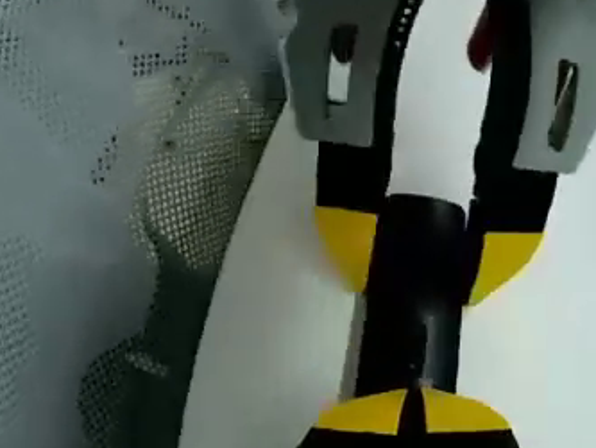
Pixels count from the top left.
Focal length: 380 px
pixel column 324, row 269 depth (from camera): 16.9 cm
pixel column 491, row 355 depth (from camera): 13.9 cm
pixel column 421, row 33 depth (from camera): 23.7 cm
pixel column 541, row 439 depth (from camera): 11.7 cm
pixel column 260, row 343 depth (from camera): 15.8 cm
